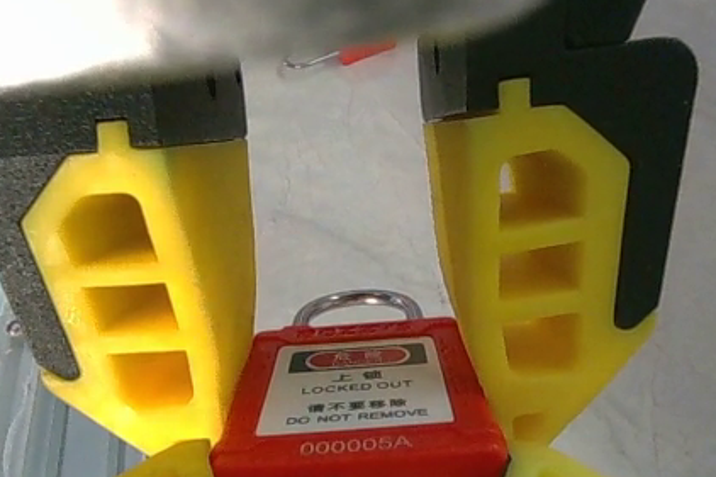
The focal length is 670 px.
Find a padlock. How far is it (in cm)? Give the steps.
Position in the image: (374, 408)
Endpoints: (217, 445), (498, 429)
Span in pixels = √((498 - 217)² + (445 - 429)²) = 281 px
True span ≈ 3.7 cm
Distance from the camera = focal length · true span / span in pixels = 670 · 3.7 / 281 = 8.8 cm
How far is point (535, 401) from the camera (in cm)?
9.6
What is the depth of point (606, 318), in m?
0.09
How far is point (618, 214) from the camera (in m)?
0.08
